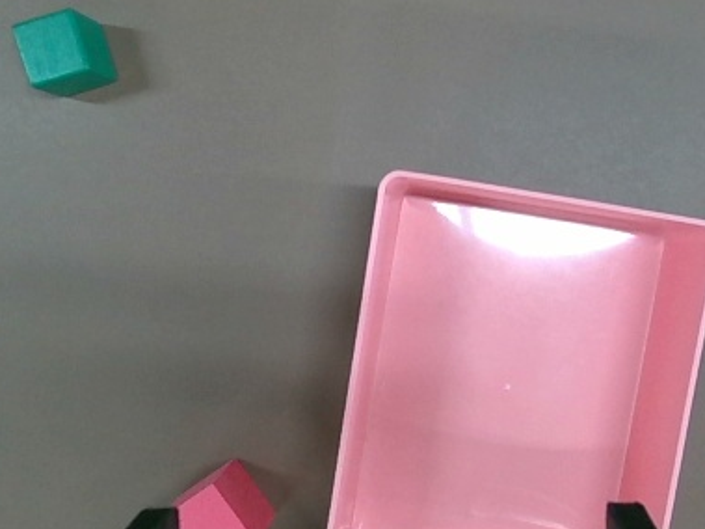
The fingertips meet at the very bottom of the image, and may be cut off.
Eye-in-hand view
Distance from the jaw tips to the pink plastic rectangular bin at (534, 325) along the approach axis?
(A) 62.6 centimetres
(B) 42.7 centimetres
(B) 42.7 centimetres
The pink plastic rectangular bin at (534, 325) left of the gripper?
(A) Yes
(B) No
(B) No
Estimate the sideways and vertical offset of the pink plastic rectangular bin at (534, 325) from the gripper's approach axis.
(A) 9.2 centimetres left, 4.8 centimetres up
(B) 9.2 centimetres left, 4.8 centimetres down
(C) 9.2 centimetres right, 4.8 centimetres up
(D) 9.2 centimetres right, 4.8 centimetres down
(D) 9.2 centimetres right, 4.8 centimetres down
